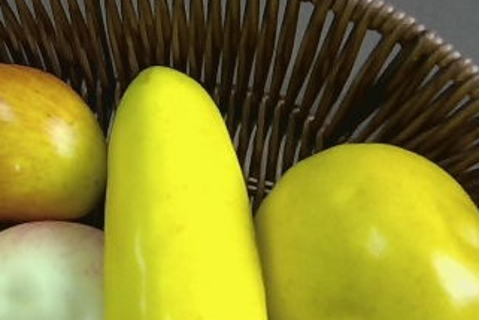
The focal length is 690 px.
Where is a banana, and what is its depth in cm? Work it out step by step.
Pixel: (176, 183)
Edge pixels: (105, 278), (263, 287)
Size in pixels = √((263 − 105)² + (287 − 278)²) = 158 px
True size ≈ 4.0 cm
Depth = focal length × true size ÷ size in pixels = 690 × 4.0 ÷ 158 = 17.5 cm
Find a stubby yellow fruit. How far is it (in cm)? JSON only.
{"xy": [402, 310], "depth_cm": 16.3}
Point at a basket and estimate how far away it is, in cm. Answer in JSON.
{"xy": [309, 66], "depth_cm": 23.1}
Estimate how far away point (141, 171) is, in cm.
18.2
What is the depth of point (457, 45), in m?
0.242
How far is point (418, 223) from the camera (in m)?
0.171
